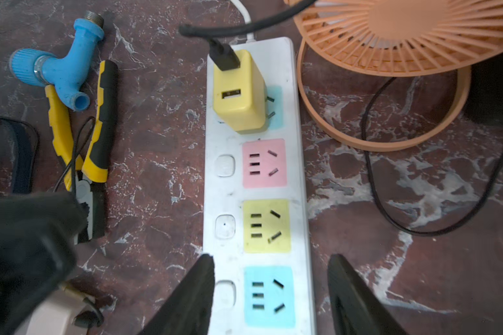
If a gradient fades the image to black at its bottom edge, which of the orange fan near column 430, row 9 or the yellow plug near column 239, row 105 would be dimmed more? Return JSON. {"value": "the yellow plug"}
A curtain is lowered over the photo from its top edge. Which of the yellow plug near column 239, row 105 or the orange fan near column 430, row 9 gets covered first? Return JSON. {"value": "the orange fan"}
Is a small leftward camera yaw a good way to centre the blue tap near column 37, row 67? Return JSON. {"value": "yes"}
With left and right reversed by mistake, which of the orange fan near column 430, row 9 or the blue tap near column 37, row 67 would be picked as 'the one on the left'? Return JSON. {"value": "the orange fan"}
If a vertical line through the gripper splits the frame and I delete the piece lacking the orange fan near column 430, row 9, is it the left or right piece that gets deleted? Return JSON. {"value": "left"}
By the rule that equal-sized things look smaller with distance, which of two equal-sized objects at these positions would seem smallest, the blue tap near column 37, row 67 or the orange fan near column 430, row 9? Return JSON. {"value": "the blue tap"}
